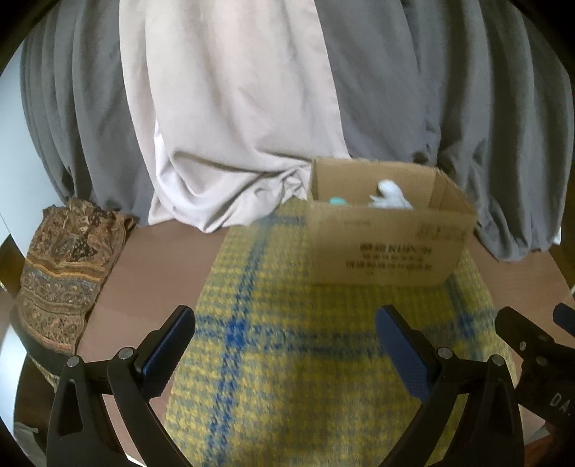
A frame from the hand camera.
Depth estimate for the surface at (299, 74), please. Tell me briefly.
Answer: Maybe 321 mm.
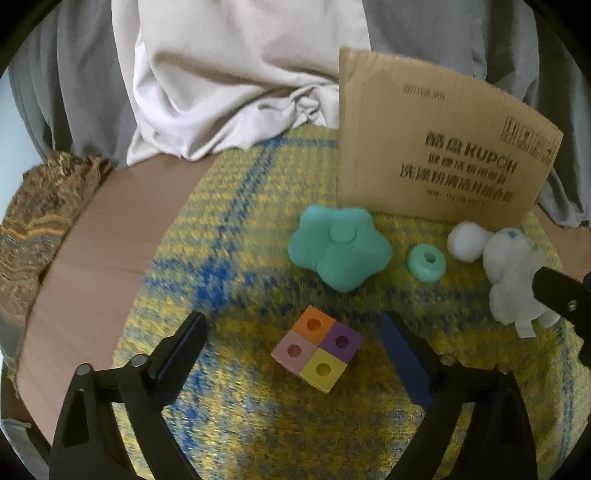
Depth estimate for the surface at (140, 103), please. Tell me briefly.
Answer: Maybe 234 mm.
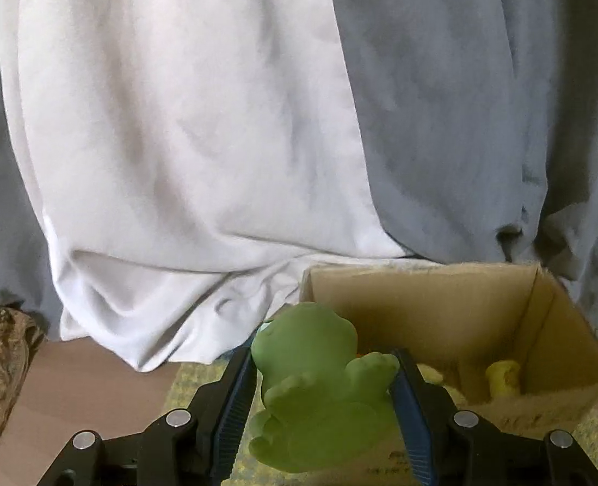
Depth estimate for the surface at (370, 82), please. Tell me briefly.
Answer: Maybe 332 mm.
